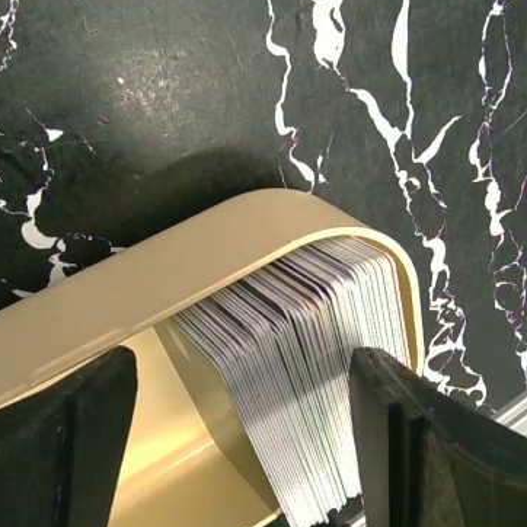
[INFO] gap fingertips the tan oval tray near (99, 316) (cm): 3.7
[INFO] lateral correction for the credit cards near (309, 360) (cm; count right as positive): 1.7
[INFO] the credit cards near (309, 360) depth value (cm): 14.4
